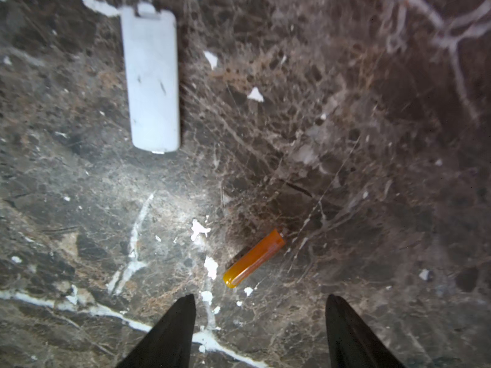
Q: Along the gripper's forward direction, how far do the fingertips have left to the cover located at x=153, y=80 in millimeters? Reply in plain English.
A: Still 54 mm.
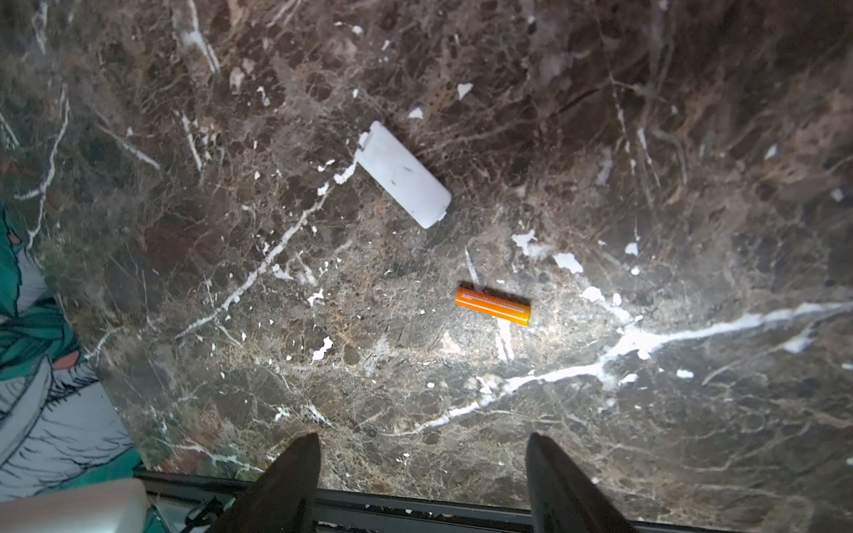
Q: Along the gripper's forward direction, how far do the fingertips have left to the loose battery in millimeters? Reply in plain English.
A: Still 83 mm.
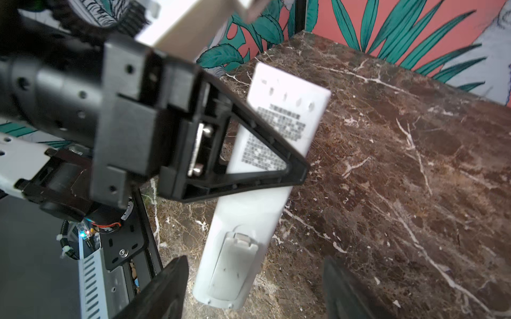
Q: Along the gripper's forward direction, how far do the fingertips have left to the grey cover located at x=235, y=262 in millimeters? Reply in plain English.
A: Still 30 mm.
